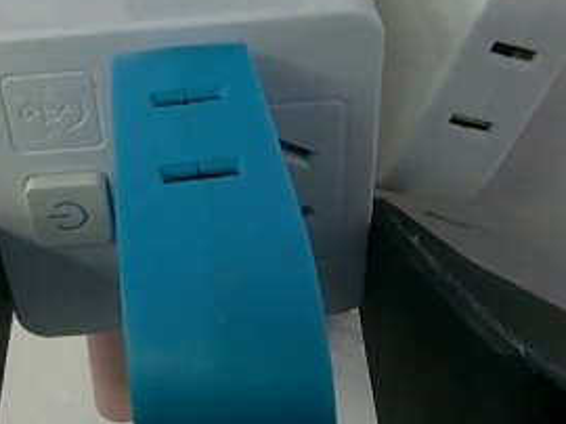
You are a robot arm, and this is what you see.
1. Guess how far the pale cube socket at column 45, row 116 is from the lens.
4.4 inches, roughly.
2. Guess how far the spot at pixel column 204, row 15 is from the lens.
4.2 inches, roughly.
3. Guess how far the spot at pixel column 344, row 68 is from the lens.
4.4 inches, roughly.
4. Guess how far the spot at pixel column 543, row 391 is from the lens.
2.9 inches, roughly.
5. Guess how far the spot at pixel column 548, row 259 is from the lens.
6.6 inches, roughly.
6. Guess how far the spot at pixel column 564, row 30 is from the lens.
4.8 inches, roughly.
